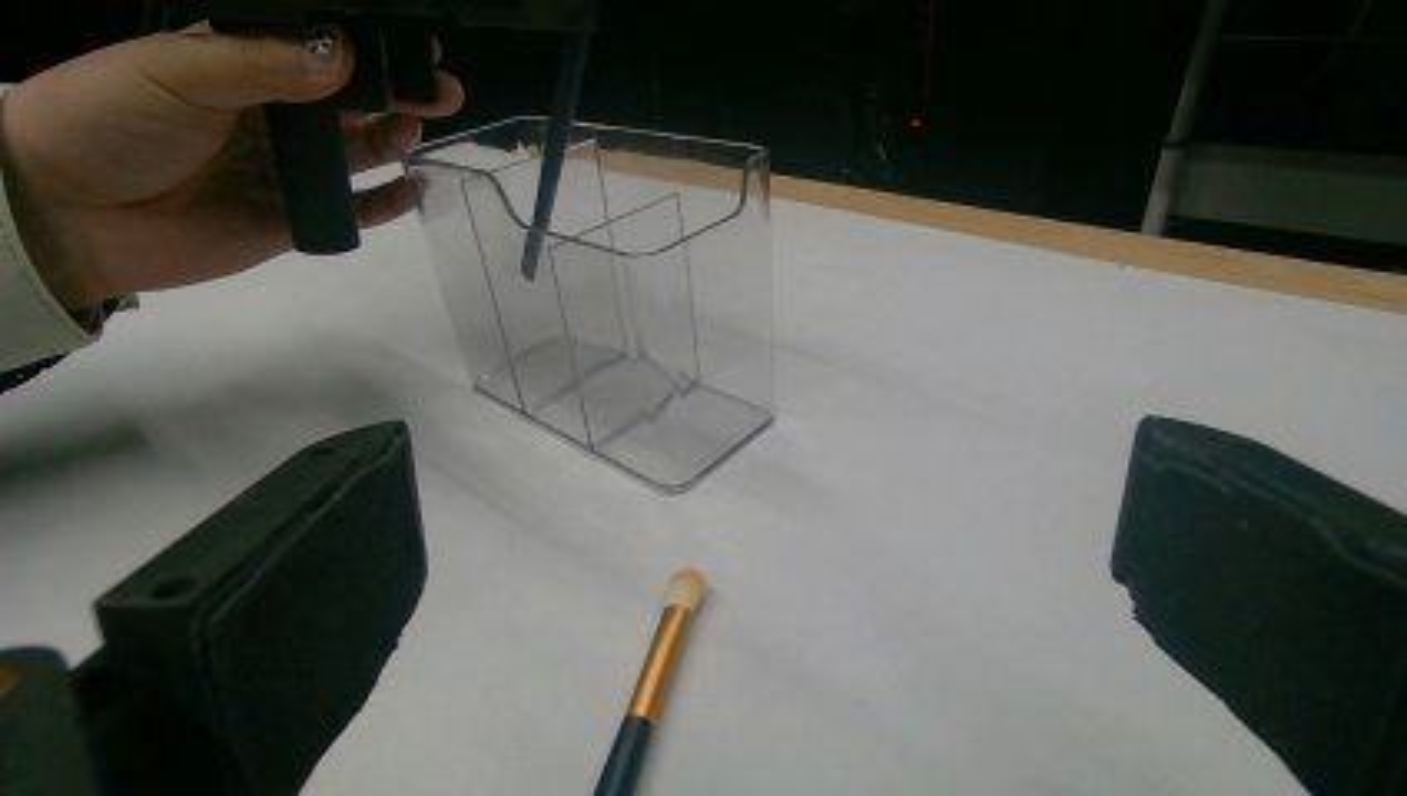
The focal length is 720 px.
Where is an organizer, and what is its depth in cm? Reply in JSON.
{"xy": [612, 333], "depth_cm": 21.8}
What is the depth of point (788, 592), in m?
0.206
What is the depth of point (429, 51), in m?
0.260
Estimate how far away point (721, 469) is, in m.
0.256
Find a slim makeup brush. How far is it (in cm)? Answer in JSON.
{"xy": [685, 585], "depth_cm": 20.2}
